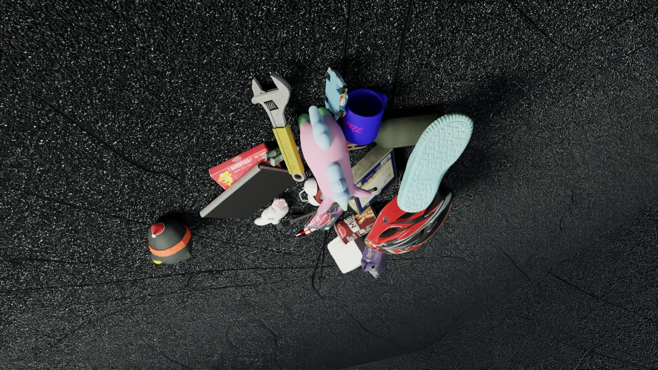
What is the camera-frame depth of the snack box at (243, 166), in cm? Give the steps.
Edges: (212, 178), (269, 149)
True span across the view ≈ 13.9 cm
Span in pixels = sqrt((269 - 212)^2 + (178 - 149)^2) = 64 px
Focal length ≈ 470 px
Depth = focal length * true span / span in pixels = 470 * 13.9 / 64 = 102.1 cm
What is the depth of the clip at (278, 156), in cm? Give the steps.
Edges: (269, 163), (297, 145)
True span across the view ≈ 7.1 cm
Span in pixels = sqrt((297 - 269)^2 + (163 - 145)^2) = 33 px
Depth = focal length * true span / span in pixels = 470 * 7.1 / 33 = 101.1 cm
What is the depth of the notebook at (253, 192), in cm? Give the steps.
Edges: (200, 214), (295, 181)
True span across the view ≈ 23.0 cm
Span in pixels = sqrt((295 - 200)^2 + (214 - 181)^2) = 101 px
Depth = focal length * true span / span in pixels = 470 * 23.0 / 101 = 107.0 cm
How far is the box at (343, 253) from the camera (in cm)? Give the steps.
Edges: (327, 246), (364, 246)
True span across the view ≈ 11.8 cm
Span in pixels = 364 - 327 = 37 px
Depth = focal length * true span / span in pixels = 470 * 11.8 / 37 = 149.9 cm
